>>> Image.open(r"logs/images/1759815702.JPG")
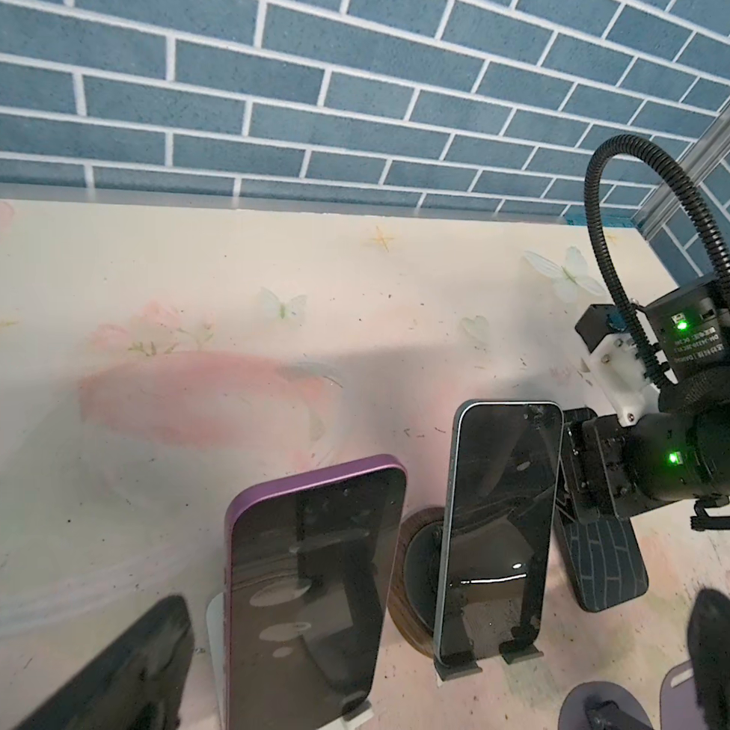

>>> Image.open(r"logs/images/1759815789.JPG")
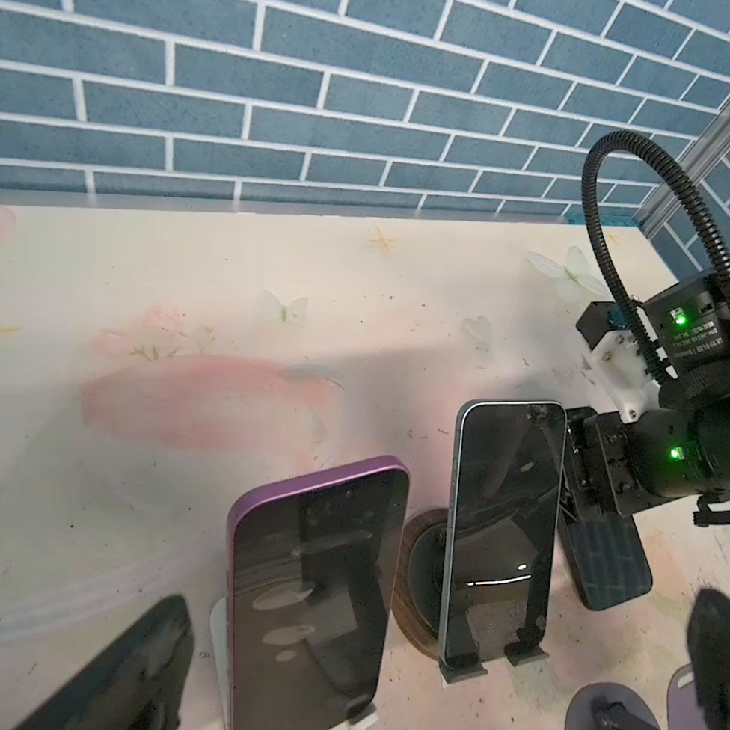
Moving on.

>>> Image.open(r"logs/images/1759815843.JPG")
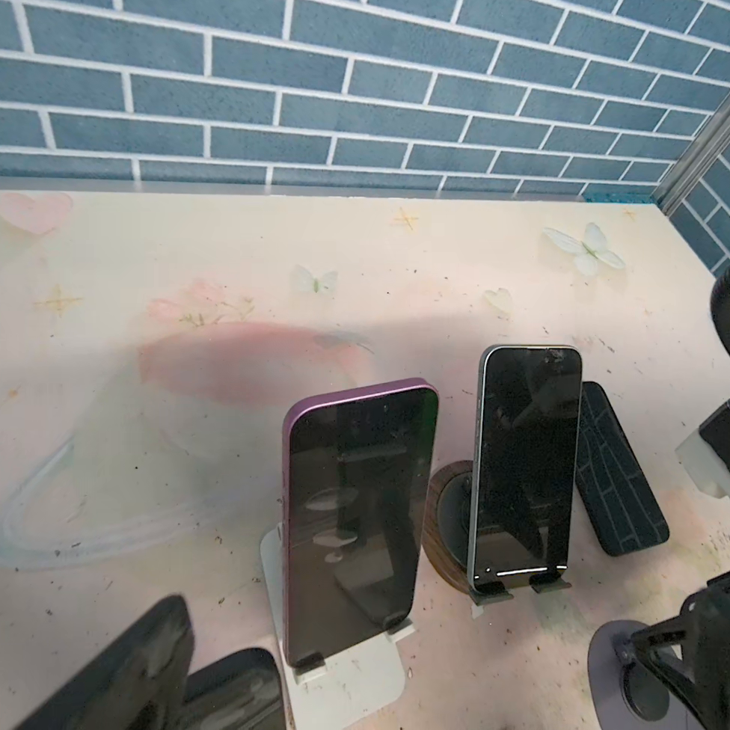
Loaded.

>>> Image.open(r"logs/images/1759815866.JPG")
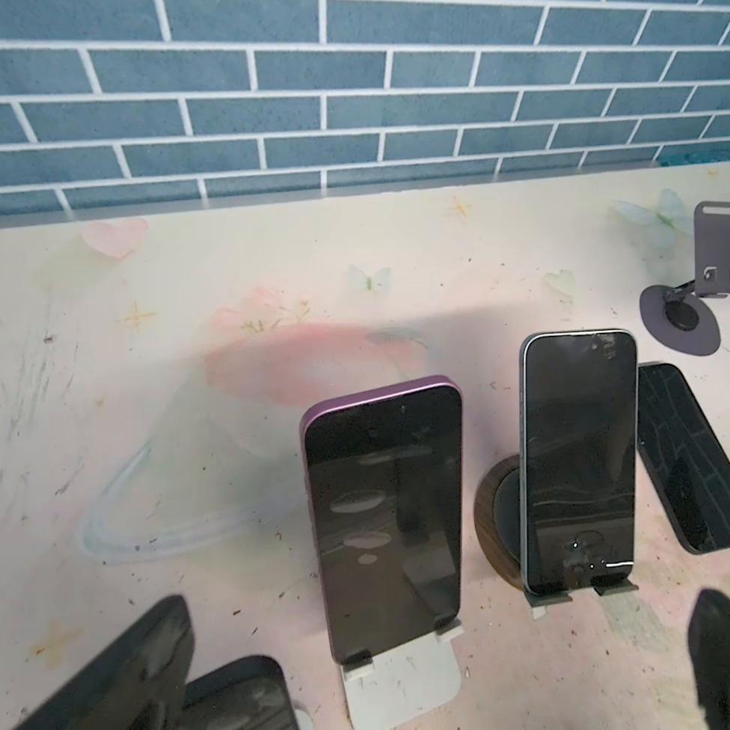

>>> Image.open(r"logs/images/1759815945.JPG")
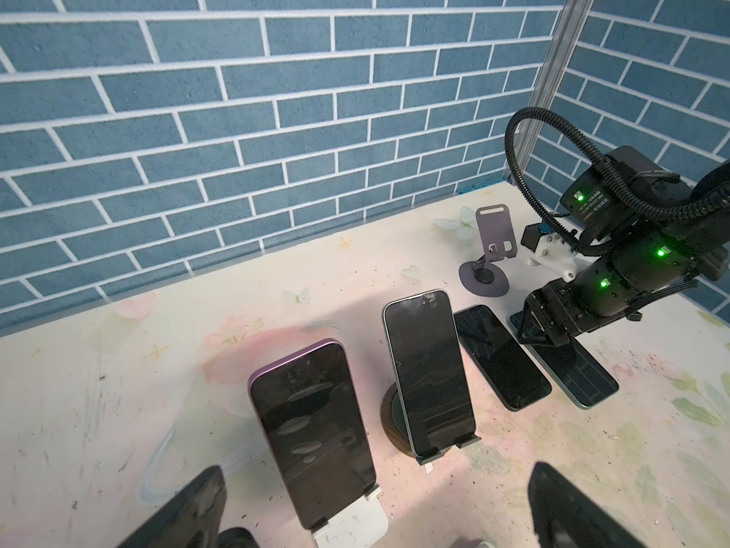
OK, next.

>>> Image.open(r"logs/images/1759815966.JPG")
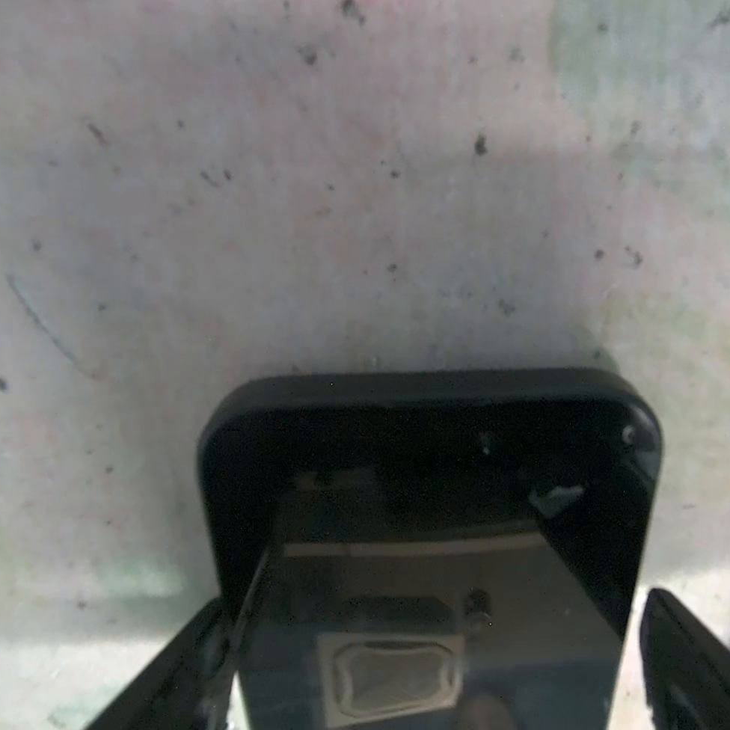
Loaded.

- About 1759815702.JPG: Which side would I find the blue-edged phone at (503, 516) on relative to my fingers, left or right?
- right
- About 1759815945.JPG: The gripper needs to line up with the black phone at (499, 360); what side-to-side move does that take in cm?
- right: 17 cm
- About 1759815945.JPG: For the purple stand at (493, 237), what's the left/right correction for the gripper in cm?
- right: 18 cm
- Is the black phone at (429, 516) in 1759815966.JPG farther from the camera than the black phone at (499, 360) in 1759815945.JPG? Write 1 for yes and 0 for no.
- 0
